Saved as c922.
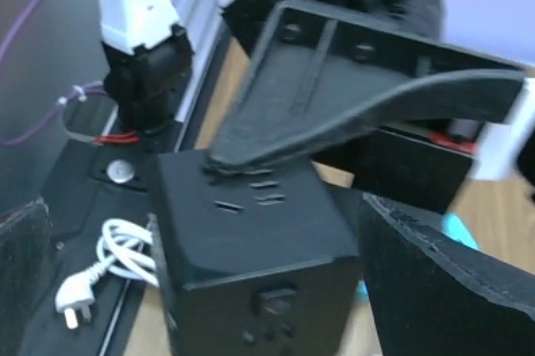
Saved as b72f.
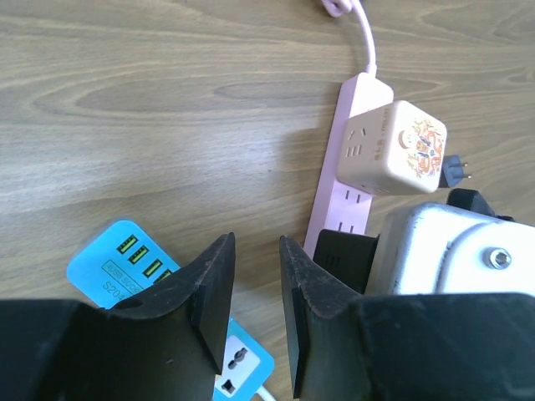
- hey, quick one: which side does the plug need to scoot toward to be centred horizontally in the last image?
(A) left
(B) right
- (A) left
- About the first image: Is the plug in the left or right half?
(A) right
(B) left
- (B) left
